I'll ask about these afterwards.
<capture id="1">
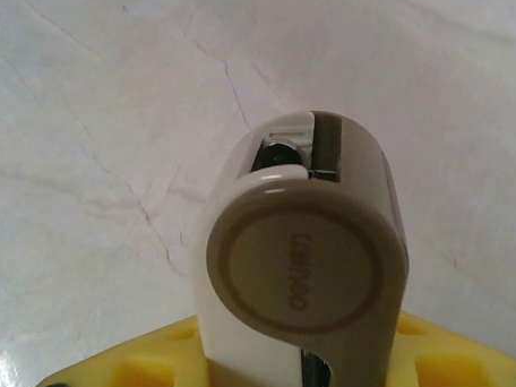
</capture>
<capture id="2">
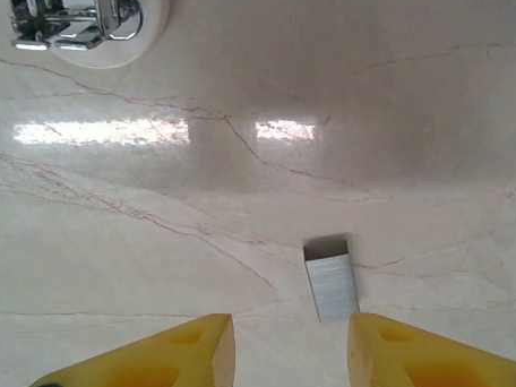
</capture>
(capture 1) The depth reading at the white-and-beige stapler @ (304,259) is six centimetres.
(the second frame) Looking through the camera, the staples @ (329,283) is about thirteen centimetres away.
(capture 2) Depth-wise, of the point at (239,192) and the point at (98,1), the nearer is the point at (98,1).
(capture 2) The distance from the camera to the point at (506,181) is eleven centimetres.
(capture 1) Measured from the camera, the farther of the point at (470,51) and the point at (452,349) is the point at (470,51).
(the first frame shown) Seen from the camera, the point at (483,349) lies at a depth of seven centimetres.
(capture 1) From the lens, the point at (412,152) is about twenty-three centimetres away.
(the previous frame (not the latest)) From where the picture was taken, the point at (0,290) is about twenty-one centimetres away.
